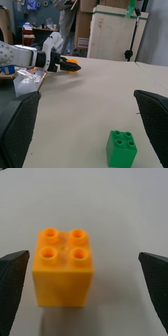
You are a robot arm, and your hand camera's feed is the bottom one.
(1) I'm curious how long the orange cube located at (63, 267) is. Report lengths in centimeters.
Solution: about 4.9 cm
(2) I'd like to know the width of the orange cube located at (63, 267). Report lengths in centimeters.
Solution: about 3.2 cm
